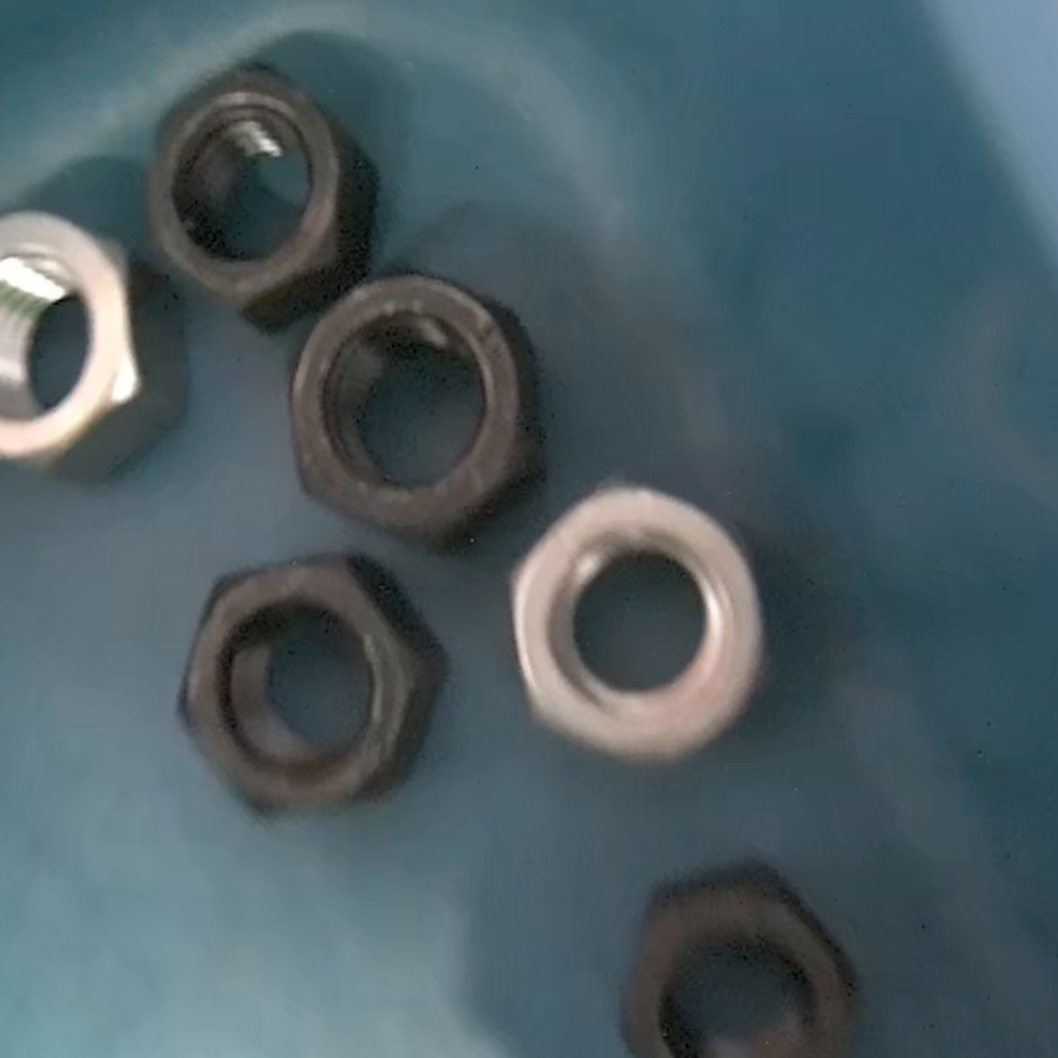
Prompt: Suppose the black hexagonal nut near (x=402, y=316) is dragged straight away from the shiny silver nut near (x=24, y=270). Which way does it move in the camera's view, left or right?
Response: right

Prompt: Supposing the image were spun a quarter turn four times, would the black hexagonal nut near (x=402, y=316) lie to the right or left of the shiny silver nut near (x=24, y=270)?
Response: right

